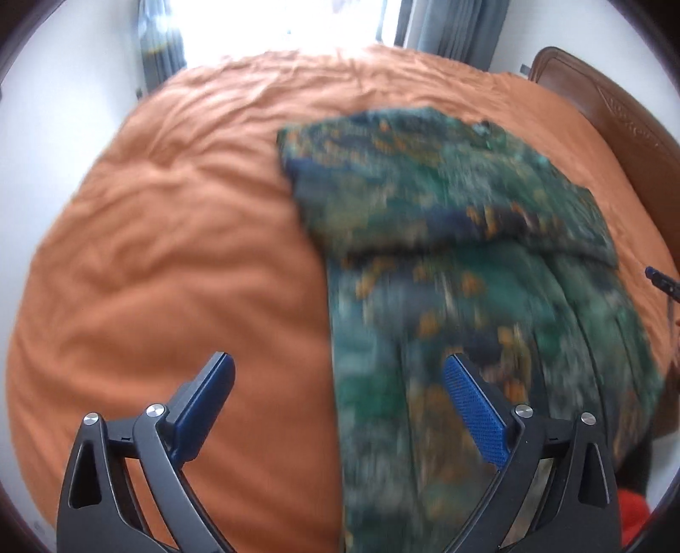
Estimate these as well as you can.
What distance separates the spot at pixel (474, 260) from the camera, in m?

0.228 meters

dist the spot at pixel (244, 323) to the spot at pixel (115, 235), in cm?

19.1 centimeters

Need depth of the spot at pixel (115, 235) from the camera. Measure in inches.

8.0 inches

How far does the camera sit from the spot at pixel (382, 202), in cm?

24.5 centimeters

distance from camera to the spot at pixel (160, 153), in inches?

12.1 inches

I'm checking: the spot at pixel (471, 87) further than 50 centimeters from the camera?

Yes

